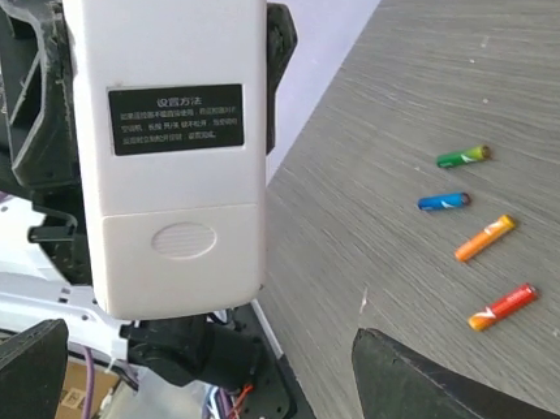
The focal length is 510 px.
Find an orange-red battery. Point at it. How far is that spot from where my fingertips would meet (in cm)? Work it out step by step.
Where the fingertips would meet: pixel (208, 333), depth ~ 14.9 cm
Orange-red battery: pixel (524, 294), depth ~ 30.0 cm
Forward = object depth - fingertip depth = 30.0 - 14.9 = 15.1 cm
Right of the fingertips ~ 18.4 cm
Down from the fingertips ~ -0.4 cm
Total distance = sqrt(forward**2 + right**2 + down**2) = sqrt(15.1**2 + 18.4**2 + (-0.4)**2) = 23.8 cm
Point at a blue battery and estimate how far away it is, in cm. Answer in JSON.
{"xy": [448, 201], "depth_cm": 38.1}
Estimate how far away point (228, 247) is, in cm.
15.0
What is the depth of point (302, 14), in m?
0.67
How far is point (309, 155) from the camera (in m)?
0.63
